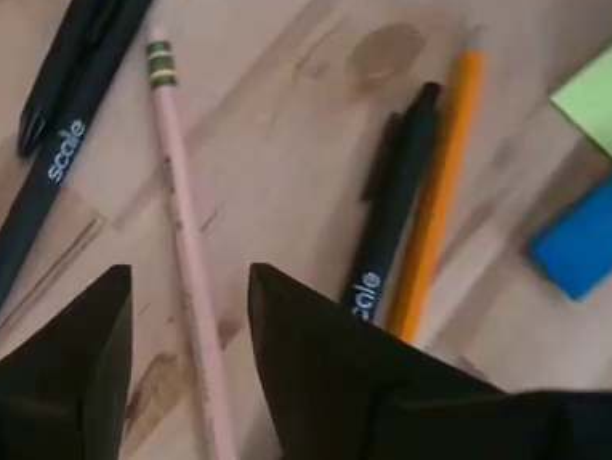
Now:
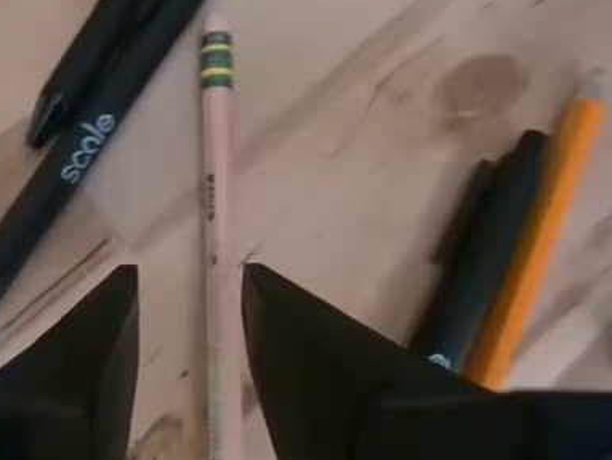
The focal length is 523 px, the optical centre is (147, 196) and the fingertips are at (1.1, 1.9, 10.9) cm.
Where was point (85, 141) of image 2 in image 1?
[63, 146]
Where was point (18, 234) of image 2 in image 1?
[21, 227]
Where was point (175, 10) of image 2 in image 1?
[121, 29]
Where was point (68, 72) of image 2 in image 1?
[41, 94]
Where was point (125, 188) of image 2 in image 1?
[102, 177]
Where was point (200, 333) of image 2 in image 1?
[178, 285]
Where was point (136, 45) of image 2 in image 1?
[94, 63]
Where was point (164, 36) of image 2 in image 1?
[114, 52]
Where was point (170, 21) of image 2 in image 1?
[118, 39]
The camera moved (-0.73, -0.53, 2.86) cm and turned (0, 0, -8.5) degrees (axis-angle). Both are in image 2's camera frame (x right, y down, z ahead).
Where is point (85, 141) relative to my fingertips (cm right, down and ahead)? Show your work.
Same point in image 1: (63, 146)
Lens distortion: small
With the camera's turn undone = (63, 146) rotated by (0, 0, 8.5) degrees = (71, 134)
Disparity in x = 71 − 85 = -14 px
Pixels from centre = 71 − 147 = -76 px
Depth = (focal length × move right − pixels from centre × move ahead) ÷ disparity = (523 × (-0.73) − (-76) × 2.86) ÷ (-14) = (-381.79 − (-217.36)) ÷ (-14) = -164.43 ÷ (-14) = 11.7 cm
Right of the camera = (x − centre x) × depth ÷ focal length = (85 − 147) × 11.7 ÷ 523 = -1.4 cm
Down from the camera = (y − centre y) × depth ÷ focal length = (141 − 196) × 11.7 ÷ 523 = -1.2 cm
From the fingertips = (right, down, depth) − fingertips = (-1.4, -1.2, 11.7) − (1.1, 1.9, 10.9) = (-2.5, -3.1, 0.8) cm
Between the fingers? no
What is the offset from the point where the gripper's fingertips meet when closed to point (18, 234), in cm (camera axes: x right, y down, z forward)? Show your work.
Same point in image 1: (21, 227)
Lens distortion: small
With the camera's turn undone = (21, 227) rotated by (0, 0, 8.5) degrees = (18, 208)
Disparity in y = 208 − 234 = -26 px
Pixels from centre = 208 − 196 = 12 px
Depth = (focal length × move down − pixels from centre × move ahead) ÷ disparity = (523 × (-0.53) − 12 × 2.86) ÷ (-26) = (-277.19 − 34.32) ÷ (-26) = -311.51 ÷ (-26) = 12.0 cm
Right of the camera = (x − centre x) × depth ÷ focal length = (18 − 147) × 12.0 ÷ 523 = -3.0 cm
Down from the camera = (y − centre y) × depth ÷ focal length = (234 − 196) × 12.0 ÷ 523 = 0.9 cm
From the fingertips = (right, down, depth) − fingertips = (-3.0, 0.9, 12.0) − (1.1, 1.9, 10.9) = (-4.1, -1.0, 1.1) cm
Between the fingers? maybe
